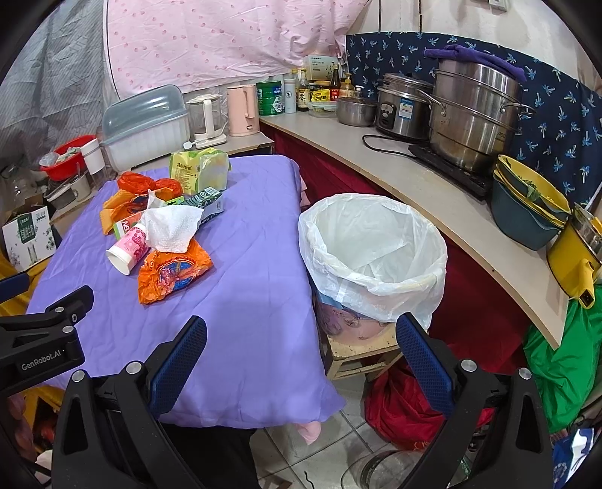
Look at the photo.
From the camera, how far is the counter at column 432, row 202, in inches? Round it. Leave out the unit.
18

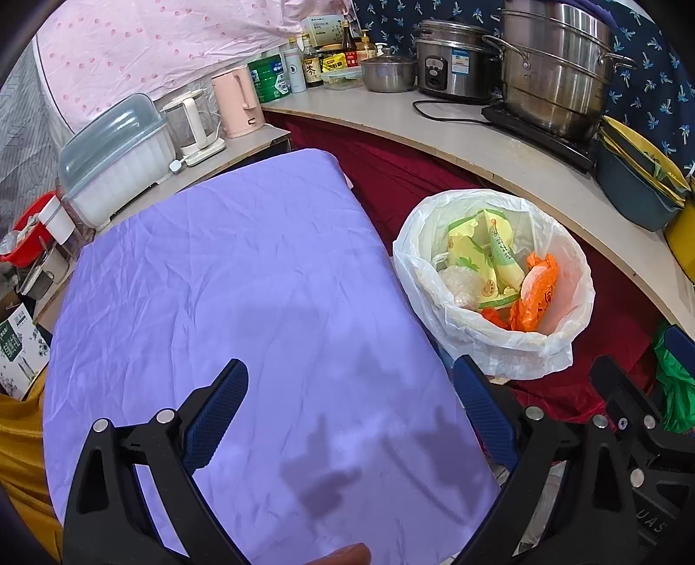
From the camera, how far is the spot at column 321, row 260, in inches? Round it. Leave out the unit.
13

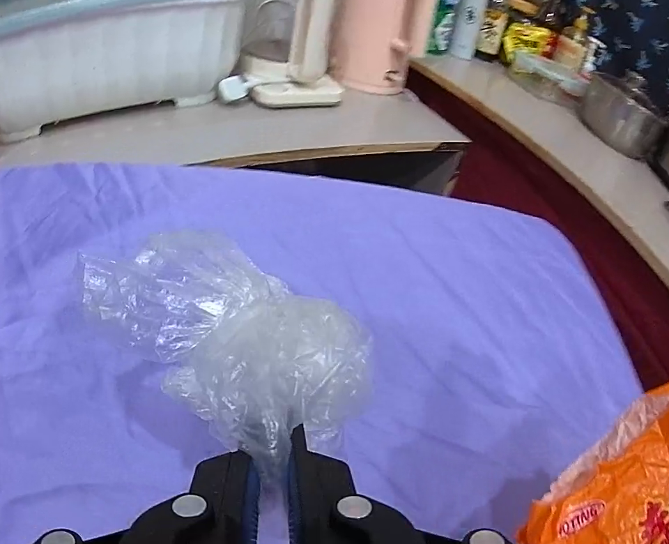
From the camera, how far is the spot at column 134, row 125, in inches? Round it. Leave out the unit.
20

